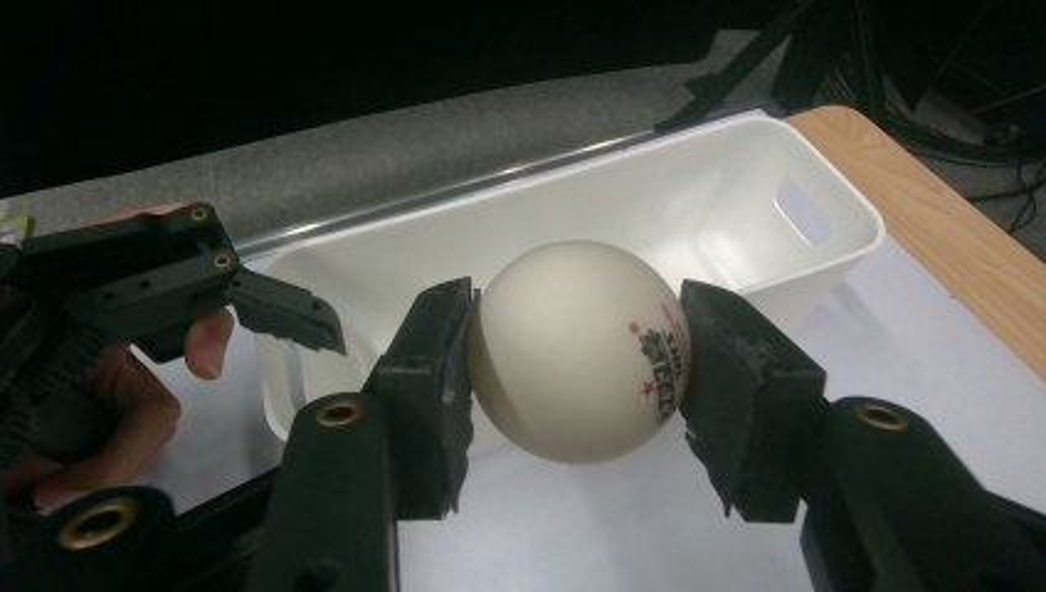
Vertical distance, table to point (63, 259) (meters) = 0.153
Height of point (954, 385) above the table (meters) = 0.000
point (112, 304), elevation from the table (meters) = 0.147
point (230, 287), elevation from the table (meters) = 0.140
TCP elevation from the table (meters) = 0.186
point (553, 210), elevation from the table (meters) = 0.073
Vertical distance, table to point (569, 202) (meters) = 0.075
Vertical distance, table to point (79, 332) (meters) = 0.144
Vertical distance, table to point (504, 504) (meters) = 0.000
